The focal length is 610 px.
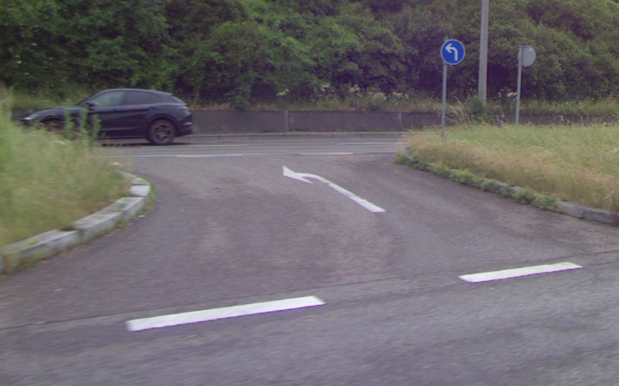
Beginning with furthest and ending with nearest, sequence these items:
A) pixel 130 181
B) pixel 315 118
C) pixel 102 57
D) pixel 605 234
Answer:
pixel 315 118
pixel 102 57
pixel 130 181
pixel 605 234

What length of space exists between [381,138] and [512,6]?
17.4 meters

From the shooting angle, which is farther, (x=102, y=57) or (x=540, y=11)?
(x=540, y=11)

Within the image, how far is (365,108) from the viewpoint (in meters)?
24.7

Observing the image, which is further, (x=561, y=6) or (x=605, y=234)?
(x=561, y=6)

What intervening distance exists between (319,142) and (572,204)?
10111mm

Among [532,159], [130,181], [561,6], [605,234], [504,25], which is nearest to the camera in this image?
[605,234]

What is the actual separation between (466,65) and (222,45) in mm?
11539

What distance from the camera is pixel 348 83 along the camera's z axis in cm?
2645

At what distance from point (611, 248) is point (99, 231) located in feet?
19.8

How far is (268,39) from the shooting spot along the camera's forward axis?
24.6 m

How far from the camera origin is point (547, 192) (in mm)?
9635

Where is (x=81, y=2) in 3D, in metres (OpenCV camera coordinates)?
(-8.24, -6.72, 22.62)

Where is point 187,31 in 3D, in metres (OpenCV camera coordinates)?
(-4.72, -6.07, 23.81)

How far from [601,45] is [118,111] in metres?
25.4

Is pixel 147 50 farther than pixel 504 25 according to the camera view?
No

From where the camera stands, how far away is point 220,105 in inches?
891

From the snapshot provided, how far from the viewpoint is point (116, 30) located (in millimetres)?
21783

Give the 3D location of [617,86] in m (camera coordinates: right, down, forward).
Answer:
(16.91, -5.52, 31.21)

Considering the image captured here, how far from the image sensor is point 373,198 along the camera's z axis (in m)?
9.71

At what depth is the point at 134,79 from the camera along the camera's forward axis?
23.4 meters

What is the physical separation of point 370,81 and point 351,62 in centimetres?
169

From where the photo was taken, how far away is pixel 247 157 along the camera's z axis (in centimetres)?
1402
